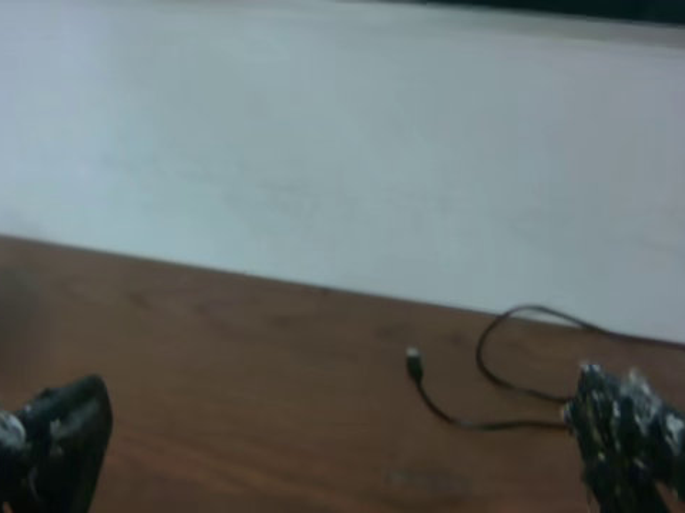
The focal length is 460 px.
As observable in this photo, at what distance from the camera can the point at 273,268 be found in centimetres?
67.4

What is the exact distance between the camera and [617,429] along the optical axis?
0.268ft

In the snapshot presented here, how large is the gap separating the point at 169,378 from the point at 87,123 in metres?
0.384

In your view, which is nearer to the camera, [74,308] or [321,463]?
[321,463]

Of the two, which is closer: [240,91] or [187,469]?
[187,469]

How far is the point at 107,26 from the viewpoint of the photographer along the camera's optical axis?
22.33 inches

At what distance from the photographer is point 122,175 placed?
2.119ft

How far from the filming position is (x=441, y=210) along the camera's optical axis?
0.607 m

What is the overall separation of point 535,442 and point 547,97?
37.7 cm

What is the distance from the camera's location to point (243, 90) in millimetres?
577

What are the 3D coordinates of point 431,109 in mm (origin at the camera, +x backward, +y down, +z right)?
(-558, -178, 107)

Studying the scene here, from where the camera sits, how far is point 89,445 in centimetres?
8.6

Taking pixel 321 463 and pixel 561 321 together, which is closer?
pixel 321 463

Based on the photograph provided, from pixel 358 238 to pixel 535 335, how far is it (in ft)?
0.866

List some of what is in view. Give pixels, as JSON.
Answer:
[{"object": "black cable", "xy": [493, 378]}]

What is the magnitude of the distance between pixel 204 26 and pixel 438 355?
485 millimetres

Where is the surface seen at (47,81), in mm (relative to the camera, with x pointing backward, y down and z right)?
(-605, -235, -395)

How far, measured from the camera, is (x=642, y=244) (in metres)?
0.591
